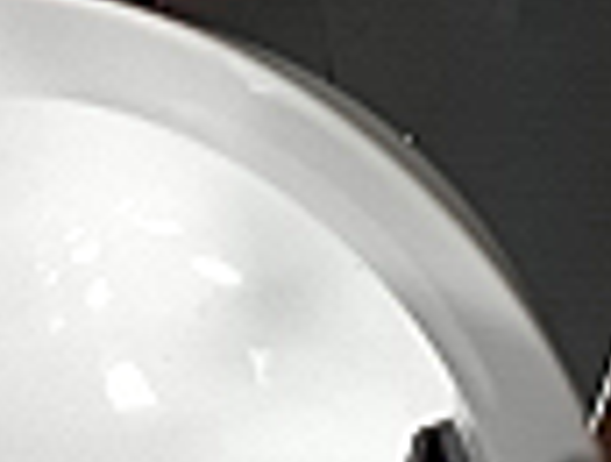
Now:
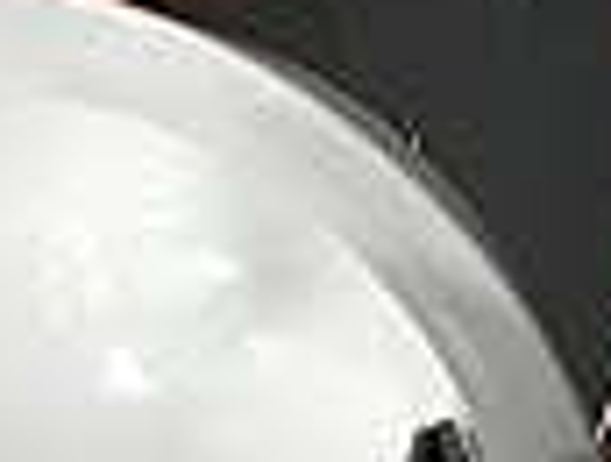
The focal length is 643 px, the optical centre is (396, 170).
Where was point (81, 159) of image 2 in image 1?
moved
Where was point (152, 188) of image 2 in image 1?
moved
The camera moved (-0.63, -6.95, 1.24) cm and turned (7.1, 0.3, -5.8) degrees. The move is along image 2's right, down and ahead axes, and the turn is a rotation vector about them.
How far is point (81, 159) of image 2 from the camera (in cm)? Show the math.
Match in image 1: it moved, so can't triangulate
Depth ≈ 14.5 cm
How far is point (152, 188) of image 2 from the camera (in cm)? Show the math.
Match in image 1: it moved, so can't triangulate
Depth ≈ 14.7 cm
